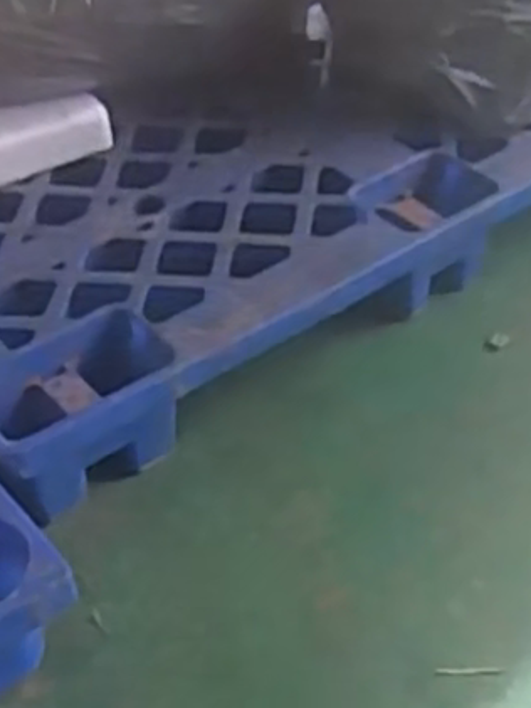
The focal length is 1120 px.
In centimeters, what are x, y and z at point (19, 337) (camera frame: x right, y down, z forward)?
(-25.9, -1.7, 118.8)

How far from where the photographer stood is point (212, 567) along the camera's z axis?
1108 mm

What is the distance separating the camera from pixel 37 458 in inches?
42.58

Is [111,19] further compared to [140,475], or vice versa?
[111,19]

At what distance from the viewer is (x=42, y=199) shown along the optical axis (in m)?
1.379

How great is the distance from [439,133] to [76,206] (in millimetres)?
466

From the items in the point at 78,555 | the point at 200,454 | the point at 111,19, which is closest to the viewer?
the point at 78,555

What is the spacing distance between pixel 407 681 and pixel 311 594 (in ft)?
0.433

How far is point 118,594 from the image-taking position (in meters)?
1.081

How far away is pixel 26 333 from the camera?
1.192 m

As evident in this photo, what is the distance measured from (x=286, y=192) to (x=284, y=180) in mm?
24

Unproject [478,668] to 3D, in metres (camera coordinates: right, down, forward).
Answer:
(0.192, 0.284, 0.997)

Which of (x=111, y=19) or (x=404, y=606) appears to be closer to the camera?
(x=404, y=606)

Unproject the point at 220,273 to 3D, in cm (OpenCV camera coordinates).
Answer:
(-4.9, -8.8, 125.1)

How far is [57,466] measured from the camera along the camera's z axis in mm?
1111

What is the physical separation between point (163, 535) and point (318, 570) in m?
0.163

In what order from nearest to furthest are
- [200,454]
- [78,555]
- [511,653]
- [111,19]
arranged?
[511,653] → [78,555] → [200,454] → [111,19]

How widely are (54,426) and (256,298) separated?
26.3 cm

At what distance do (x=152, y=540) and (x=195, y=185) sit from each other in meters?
0.467

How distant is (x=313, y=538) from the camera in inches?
44.98

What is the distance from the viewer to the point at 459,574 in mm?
1093

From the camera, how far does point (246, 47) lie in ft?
5.097
